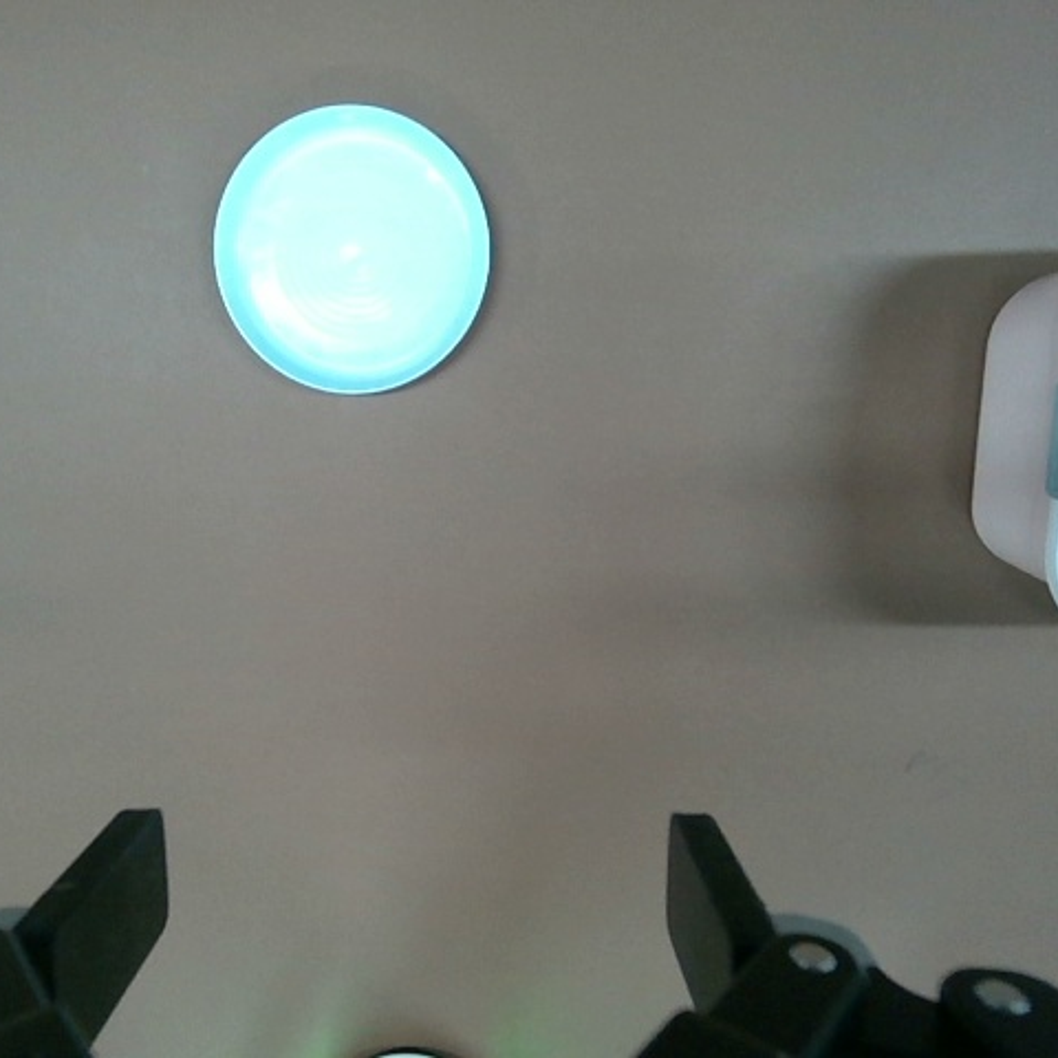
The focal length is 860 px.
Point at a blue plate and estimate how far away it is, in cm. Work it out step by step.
Location: (353, 247)
Edges: (351, 106), (351, 393)
Size in pixels = 393 - 106 = 287 px
True size: about 18.5 cm
Distance from the camera = focal length * true size / size in pixels = 860 * 18.5 / 287 = 55.4 cm
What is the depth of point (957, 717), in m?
0.63
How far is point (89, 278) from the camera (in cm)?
59.4
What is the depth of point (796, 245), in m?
0.57
